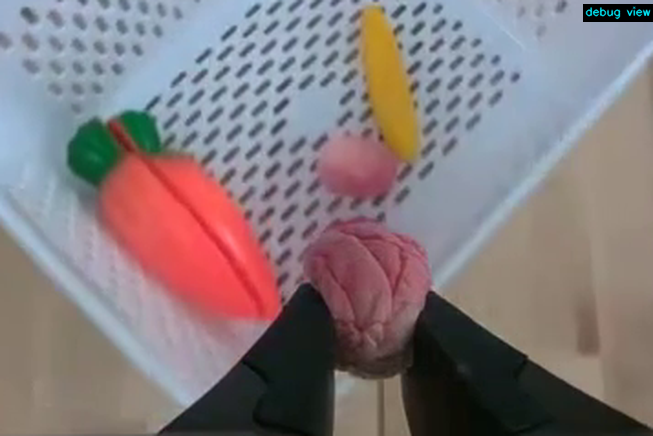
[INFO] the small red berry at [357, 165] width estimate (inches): 1
